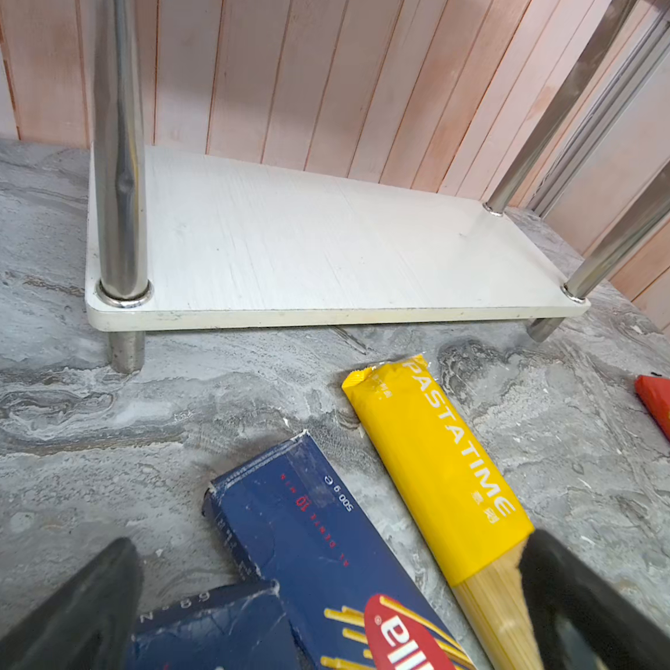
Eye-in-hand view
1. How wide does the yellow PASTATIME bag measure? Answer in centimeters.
7.3
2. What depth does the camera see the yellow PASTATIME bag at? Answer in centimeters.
26.8
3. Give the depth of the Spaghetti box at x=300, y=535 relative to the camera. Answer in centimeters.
20.5
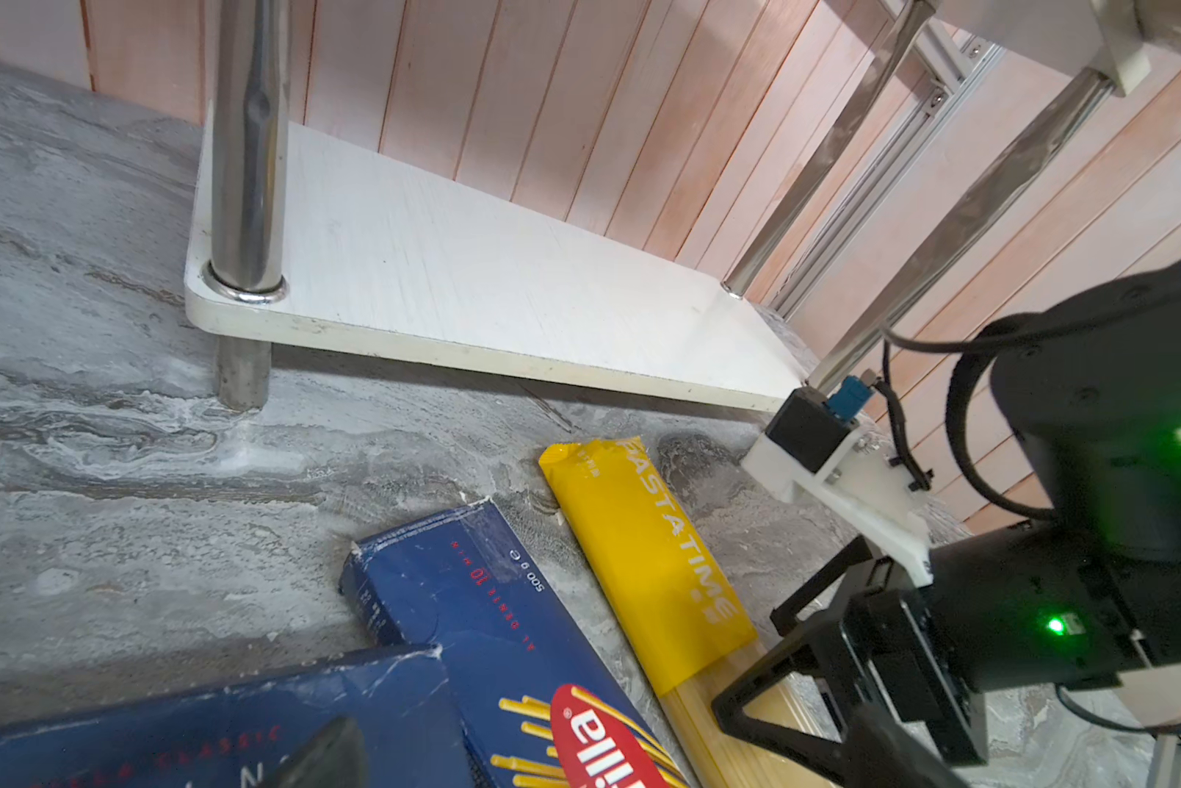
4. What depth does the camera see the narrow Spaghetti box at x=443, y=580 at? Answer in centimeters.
20.4
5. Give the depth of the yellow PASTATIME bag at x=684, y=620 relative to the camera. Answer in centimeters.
26.9
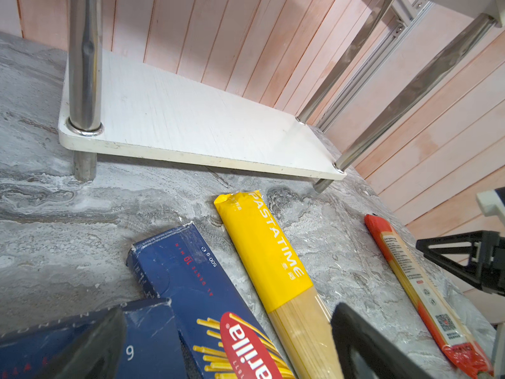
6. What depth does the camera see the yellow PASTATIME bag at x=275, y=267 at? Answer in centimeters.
26.0
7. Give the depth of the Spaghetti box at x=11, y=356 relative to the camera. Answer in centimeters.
9.9
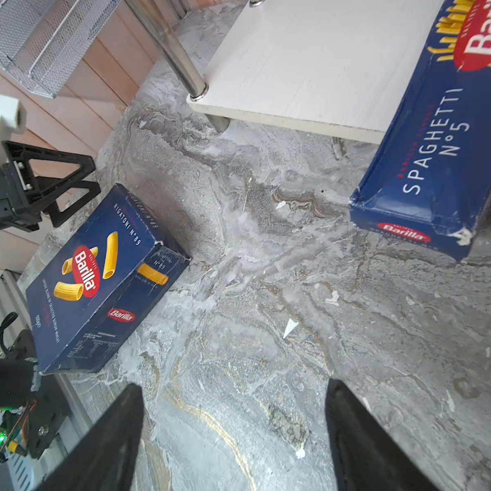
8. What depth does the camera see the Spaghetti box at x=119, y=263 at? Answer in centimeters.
32.4
